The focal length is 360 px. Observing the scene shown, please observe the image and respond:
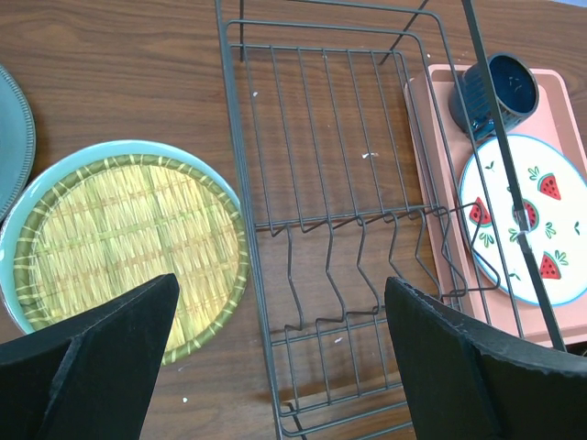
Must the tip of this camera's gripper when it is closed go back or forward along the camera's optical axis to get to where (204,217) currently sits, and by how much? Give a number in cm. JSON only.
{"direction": "forward", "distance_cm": 17.4}

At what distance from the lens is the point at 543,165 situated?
0.448 meters

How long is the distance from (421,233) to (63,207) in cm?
35.1

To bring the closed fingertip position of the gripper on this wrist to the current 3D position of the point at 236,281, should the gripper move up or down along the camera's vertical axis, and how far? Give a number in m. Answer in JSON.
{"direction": "down", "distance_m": 0.027}

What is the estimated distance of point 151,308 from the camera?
0.120m

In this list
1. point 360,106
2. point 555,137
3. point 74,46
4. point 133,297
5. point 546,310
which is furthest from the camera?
point 555,137

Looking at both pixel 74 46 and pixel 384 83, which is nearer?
pixel 74 46

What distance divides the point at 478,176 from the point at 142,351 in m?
0.410

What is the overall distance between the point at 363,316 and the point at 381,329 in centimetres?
2.4

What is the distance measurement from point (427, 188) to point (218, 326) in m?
0.274

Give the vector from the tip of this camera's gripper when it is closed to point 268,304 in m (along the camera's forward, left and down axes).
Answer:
(0.197, 0.022, 0.055)

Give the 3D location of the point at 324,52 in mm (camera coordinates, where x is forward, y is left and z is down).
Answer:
(424, -30, -203)

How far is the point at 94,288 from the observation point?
0.288 metres

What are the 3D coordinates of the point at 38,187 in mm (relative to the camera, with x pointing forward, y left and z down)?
(285, 210, -29)

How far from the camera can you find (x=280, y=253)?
0.359m

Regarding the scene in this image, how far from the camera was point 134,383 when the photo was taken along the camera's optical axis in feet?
0.352

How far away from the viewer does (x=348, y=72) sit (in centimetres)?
42.9

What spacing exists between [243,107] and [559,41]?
52.2 cm

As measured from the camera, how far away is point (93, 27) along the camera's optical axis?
0.355 metres

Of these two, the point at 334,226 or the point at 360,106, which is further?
the point at 360,106

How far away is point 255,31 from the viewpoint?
40.6 centimetres

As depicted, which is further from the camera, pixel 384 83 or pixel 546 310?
pixel 384 83

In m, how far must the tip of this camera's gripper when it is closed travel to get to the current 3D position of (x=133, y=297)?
0.057

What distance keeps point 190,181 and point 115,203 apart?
6.6 centimetres

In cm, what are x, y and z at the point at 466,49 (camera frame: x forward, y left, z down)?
(49.4, -23.3, -24.3)

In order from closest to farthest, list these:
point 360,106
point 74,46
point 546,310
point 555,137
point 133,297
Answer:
point 133,297 < point 546,310 < point 74,46 < point 360,106 < point 555,137

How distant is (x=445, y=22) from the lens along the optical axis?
0.494m
